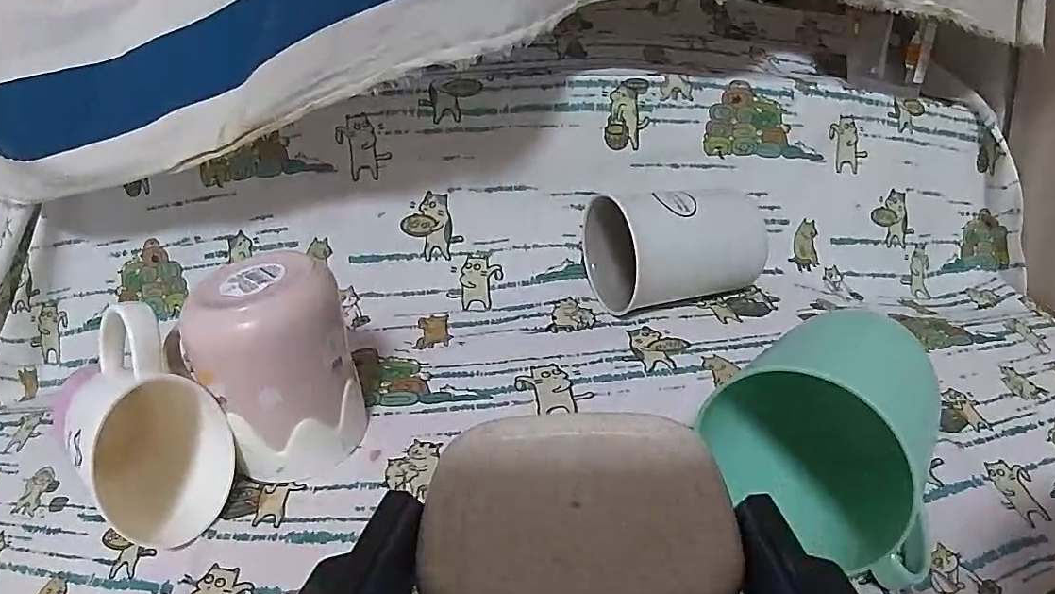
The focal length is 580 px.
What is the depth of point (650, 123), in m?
0.41
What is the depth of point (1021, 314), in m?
0.41
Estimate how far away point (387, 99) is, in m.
0.38
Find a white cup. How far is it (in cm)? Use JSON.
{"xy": [667, 246], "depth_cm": 35.4}
